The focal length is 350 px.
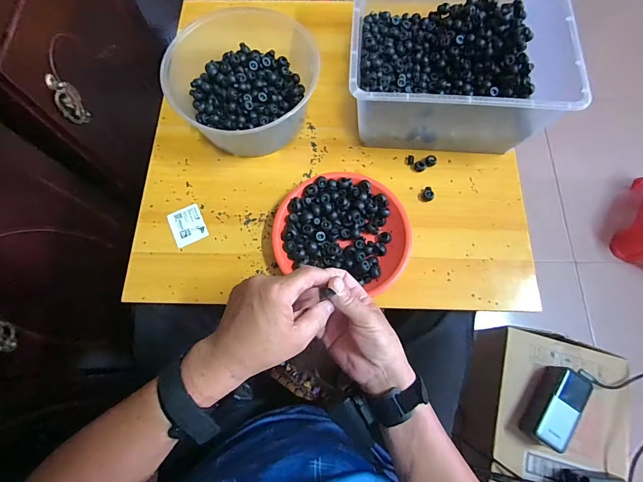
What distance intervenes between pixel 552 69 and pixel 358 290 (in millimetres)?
416

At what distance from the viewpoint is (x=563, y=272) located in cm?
97.9

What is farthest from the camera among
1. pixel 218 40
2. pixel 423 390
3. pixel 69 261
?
pixel 69 261

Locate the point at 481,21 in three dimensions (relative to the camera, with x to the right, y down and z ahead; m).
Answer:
(0.257, -0.354, 0.556)

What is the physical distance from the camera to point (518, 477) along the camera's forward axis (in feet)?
1.819

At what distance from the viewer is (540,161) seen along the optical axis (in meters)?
1.029

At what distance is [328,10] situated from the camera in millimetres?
682

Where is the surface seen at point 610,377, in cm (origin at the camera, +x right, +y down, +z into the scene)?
(50.7, 24.1, 60.8)

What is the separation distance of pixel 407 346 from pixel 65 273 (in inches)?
23.30

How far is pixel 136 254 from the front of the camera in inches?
20.25

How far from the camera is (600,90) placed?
1.547m

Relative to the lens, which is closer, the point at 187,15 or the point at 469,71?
the point at 469,71

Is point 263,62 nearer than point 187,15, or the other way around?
point 263,62

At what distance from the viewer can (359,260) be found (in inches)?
19.45

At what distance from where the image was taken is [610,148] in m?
1.526

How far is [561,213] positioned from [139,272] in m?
1.097

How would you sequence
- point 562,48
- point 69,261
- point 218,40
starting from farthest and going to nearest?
point 69,261, point 218,40, point 562,48

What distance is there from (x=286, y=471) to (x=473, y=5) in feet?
2.328

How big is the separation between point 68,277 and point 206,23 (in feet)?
1.596

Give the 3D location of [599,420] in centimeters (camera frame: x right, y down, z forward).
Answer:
(46.6, 30.1, 57.9)

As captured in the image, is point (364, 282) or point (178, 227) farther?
point (178, 227)

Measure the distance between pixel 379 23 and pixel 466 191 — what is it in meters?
0.325

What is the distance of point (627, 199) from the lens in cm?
102.9
